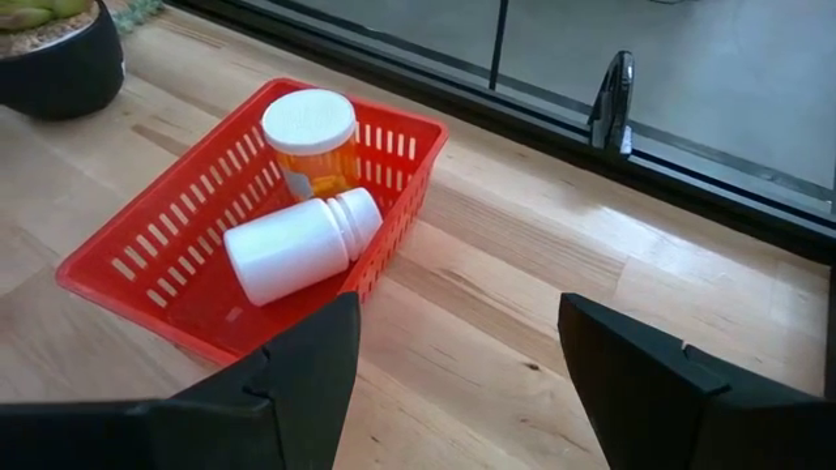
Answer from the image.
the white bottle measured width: 4 cm
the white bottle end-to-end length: 7 cm
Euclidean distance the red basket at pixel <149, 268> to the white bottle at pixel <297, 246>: 7 cm
